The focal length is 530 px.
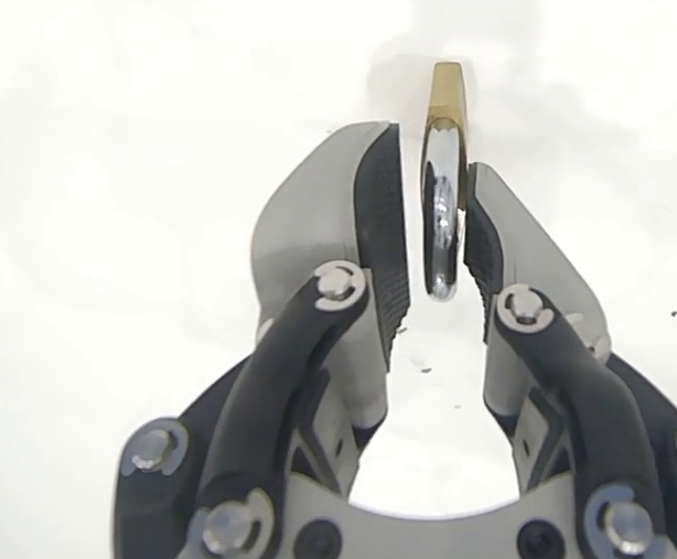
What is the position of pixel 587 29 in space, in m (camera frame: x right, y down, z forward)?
(0.066, -0.066, 0.123)

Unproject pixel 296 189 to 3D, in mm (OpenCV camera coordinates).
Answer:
(-8, -17, 102)

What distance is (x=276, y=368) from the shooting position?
0.080 metres

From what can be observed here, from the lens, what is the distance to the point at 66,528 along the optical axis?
350mm

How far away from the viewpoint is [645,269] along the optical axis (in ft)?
0.559

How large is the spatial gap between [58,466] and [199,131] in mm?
218

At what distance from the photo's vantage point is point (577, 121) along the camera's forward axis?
0.141 m

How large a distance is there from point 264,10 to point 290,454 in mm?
114

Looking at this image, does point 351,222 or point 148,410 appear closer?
point 351,222

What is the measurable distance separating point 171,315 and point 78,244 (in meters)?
0.042

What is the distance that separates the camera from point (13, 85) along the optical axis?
0.550 feet

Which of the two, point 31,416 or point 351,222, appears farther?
point 31,416

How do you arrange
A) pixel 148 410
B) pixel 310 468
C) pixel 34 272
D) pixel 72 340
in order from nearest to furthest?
1. pixel 310 468
2. pixel 34 272
3. pixel 72 340
4. pixel 148 410

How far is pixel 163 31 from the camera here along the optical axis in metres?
0.147

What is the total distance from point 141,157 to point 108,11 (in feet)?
0.149

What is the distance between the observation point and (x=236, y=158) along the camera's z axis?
170 mm

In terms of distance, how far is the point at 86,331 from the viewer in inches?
9.24
